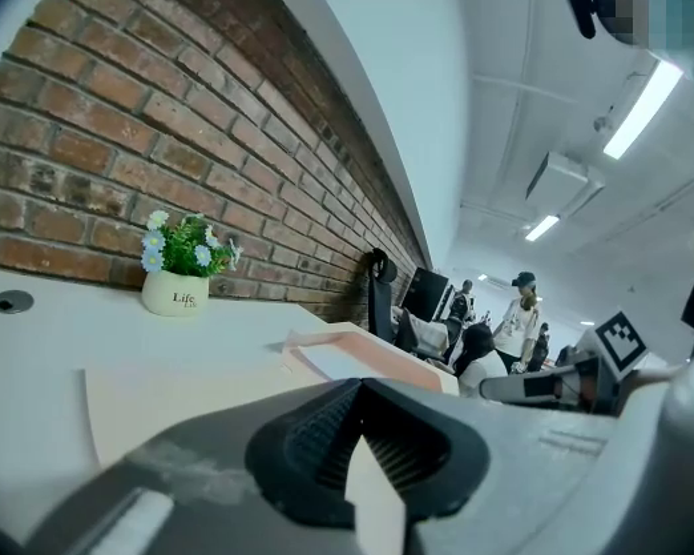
front-most of the surface at column 475, row 250, the surface at column 306, row 202: surface at column 306, row 202
depth reading for the surface at column 374, row 202 (millimetres): 950
the surface at column 379, row 260 camera depth (millimetres): 1075
farther from viewpoint the surface at column 512, row 240 vs the surface at column 488, row 358: surface at column 512, row 240
depth reading for the surface at column 472, row 383 (millimetres): 1058
the surface at column 512, row 240–the surface at column 374, row 202 distance (millimetres): 4043
